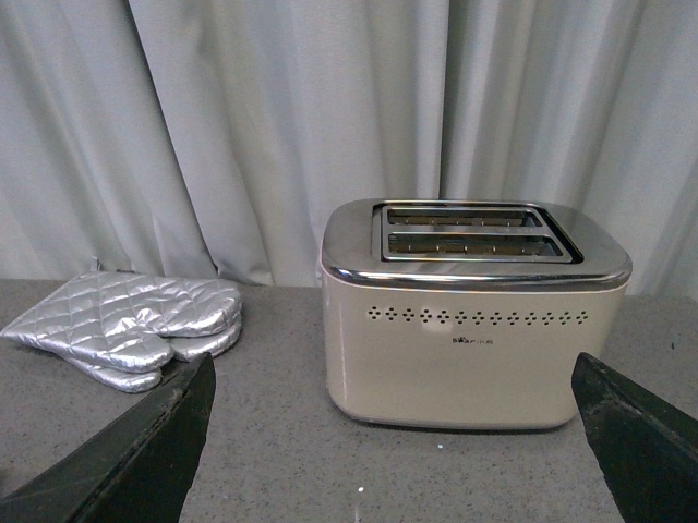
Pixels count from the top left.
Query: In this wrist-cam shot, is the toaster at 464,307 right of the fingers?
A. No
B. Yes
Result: B. Yes
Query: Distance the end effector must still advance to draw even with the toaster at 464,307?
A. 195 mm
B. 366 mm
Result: A. 195 mm
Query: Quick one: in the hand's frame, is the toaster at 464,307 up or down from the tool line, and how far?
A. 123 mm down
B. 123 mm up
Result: A. 123 mm down
